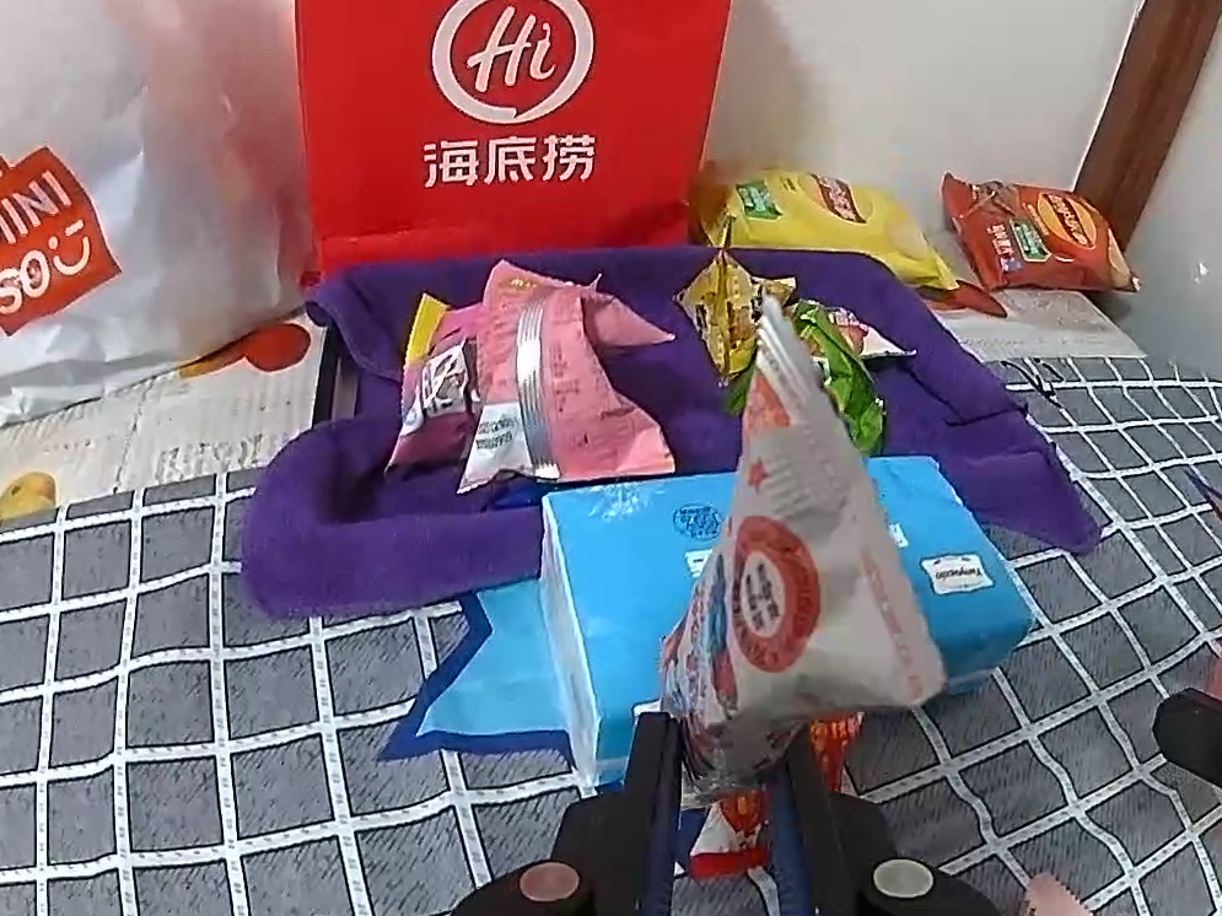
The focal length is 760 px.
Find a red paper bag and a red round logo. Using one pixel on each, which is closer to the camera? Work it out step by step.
Red paper bag: at (510, 20), depth ≈ 30.3 cm
Red round logo: at (776, 585), depth ≈ 7.5 cm
Compare the depths: 7.5 < 30.3
Answer: red round logo
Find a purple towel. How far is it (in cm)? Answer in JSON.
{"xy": [339, 535], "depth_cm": 24.1}
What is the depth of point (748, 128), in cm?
50.5
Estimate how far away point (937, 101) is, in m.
0.534
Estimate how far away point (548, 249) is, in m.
0.409
